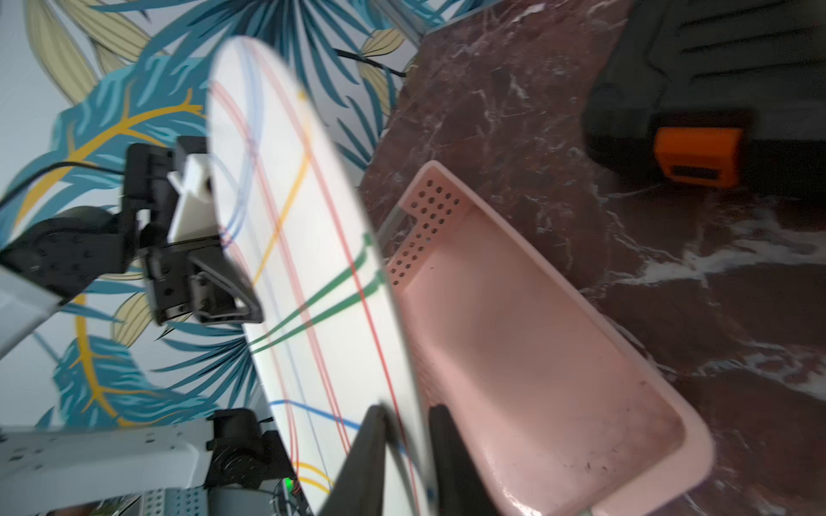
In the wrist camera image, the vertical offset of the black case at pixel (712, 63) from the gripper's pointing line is 10.4 cm up.
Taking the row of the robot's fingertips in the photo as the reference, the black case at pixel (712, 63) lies above it.
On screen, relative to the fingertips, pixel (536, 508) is lower.
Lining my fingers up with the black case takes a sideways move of 16.9 cm right.
